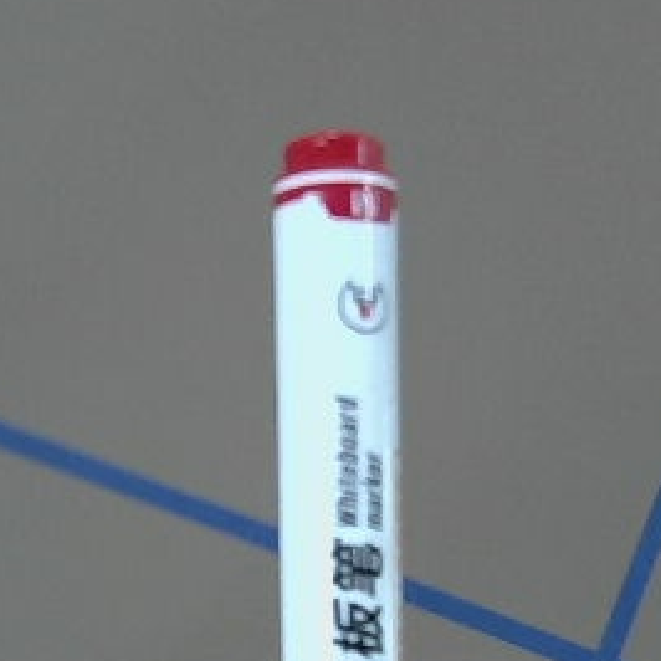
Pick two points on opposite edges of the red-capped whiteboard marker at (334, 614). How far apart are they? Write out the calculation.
Real size ≈ 1.5 cm
Endpoints: (280, 615), (400, 613)
Apparent size = √((400 − 280)² + (615 − 613)²) = 120 px
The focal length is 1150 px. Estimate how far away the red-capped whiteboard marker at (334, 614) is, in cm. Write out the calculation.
Distance = focal length × real size ÷ apparent size = 1150 × 1.5 ÷ 120 = 14.4 cm
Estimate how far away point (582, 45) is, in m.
0.482
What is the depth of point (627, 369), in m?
0.488
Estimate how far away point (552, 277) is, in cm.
48.3
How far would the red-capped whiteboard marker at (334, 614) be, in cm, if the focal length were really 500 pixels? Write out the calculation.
Distance = focal length × real size ÷ apparent size = 500 × 1.5 ÷ 120 = 6.2 cm
